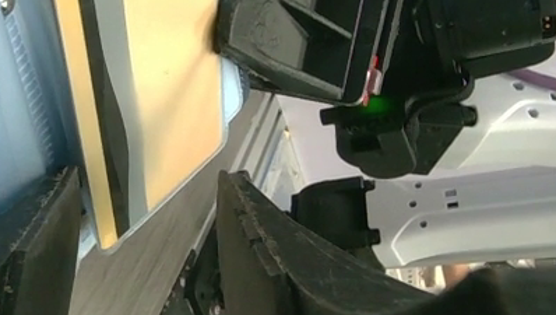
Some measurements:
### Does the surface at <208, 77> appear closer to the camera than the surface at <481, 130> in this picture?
Yes.

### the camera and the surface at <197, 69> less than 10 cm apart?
No.

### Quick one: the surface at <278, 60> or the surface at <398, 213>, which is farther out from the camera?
The surface at <398, 213>.

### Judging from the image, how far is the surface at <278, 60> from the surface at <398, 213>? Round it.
34 cm.

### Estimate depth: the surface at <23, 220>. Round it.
10 cm.

